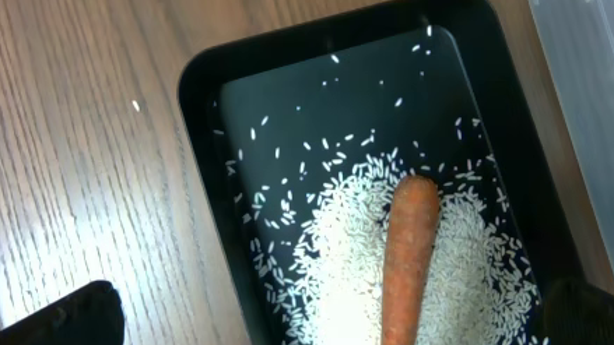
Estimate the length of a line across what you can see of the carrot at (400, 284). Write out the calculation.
Physical span ≈ 2.4 cm
Edges: (383, 282), (424, 288)
Span in the image = √((424 - 383)² + (288 - 282)²) = 41 px
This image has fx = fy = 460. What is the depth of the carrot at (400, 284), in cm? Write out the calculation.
Distance from the camera = focal length × physical span / span in the image = 460 × 2.4 / 41 = 26.9 cm
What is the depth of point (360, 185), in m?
0.281
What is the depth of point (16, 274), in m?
0.254
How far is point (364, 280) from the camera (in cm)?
27.5
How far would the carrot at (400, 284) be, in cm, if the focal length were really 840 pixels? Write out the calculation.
Distance from the camera = focal length × physical span / span in the image = 840 × 2.4 / 41 = 49.2 cm
